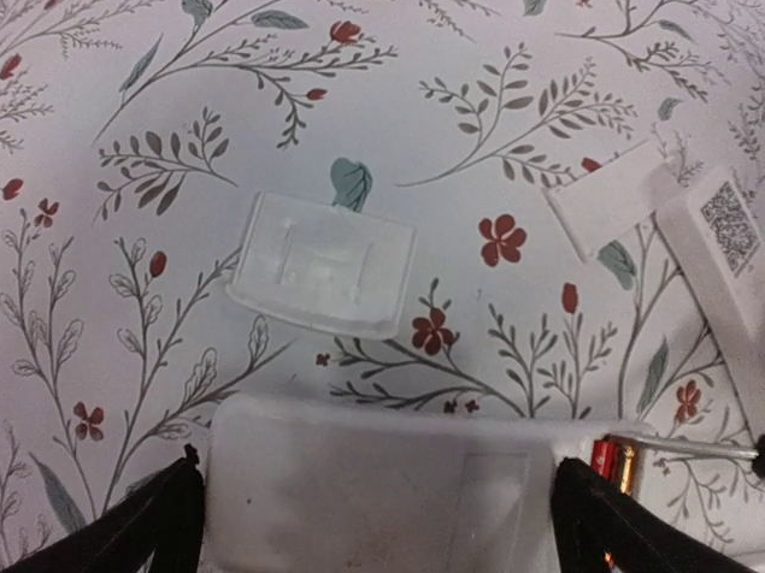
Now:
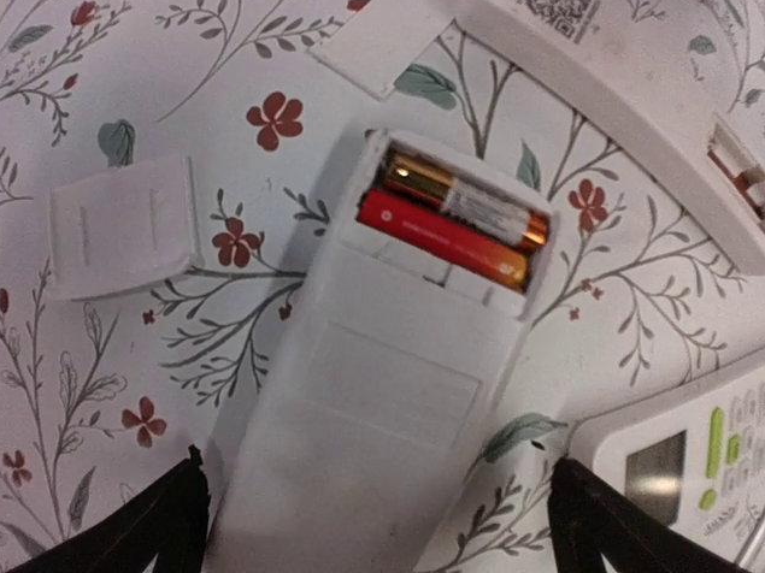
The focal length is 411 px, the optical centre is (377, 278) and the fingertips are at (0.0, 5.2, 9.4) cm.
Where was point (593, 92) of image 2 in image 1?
[726, 313]
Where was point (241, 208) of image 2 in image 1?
[448, 304]
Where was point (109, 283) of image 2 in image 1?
[293, 309]
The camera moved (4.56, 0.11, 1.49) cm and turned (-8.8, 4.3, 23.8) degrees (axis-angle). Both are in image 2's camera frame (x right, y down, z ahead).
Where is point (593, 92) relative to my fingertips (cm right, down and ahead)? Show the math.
Same point in image 1: (726, 313)
Lens distortion: too large to triangulate
Depth by eye ≈ 10.0 cm
Right of the camera ≈ 6.3 cm
Down from the camera ≈ -5.4 cm
From the fingertips = (right, down, depth) - fingertips = (6.3, -5.4, 10.0) - (0.0, 5.2, 9.4) = (6.3, -10.6, 0.6) cm
Between the fingers? no
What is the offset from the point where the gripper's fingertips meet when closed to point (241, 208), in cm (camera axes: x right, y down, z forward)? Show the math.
Same point in image 1: (448, 304)
Lens distortion: small
Without the rotation = (448, 304) rotated by (8.8, -4.3, -23.8) degrees = (409, 218)
Disparity in x = 409 - 241 = 168 px
Pixels from centre = 409 - 377 = 32 px
Depth = (focal length × move right - pixels from centre × move ahead) / disparity = (411 × 4.56 - 32 × 1.49) / 168 = (1874.16 - 47.68) / 168 = 1826.48 / 168 = 10.9 cm
Right of the camera = (x - centre x) × depth / focal length = (241 - 377) × 10.9 / 411 = -3.6 cm
Down from the camera = (y - centre y) × depth / focal length = (208 - 278) × 10.9 / 411 = -1.9 cm
From the fingertips = (right, down, depth) - fingertips = (-3.6, -1.9, 10.9) - (0.0, 5.2, 9.4) = (-3.6, -7.1, 1.5) cm
Between the fingers? no
